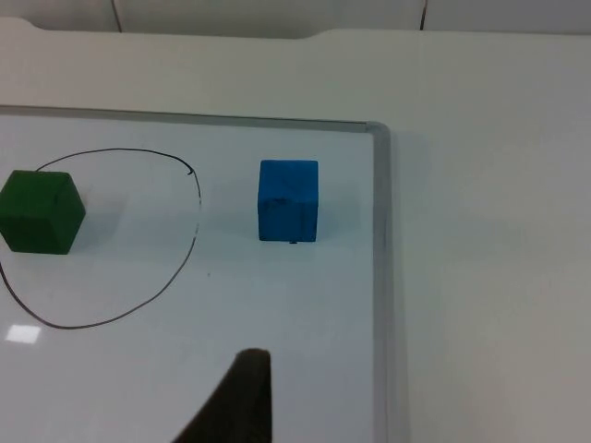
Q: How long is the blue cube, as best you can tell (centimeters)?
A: 7.0 cm
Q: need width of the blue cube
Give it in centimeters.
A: 4.8 cm
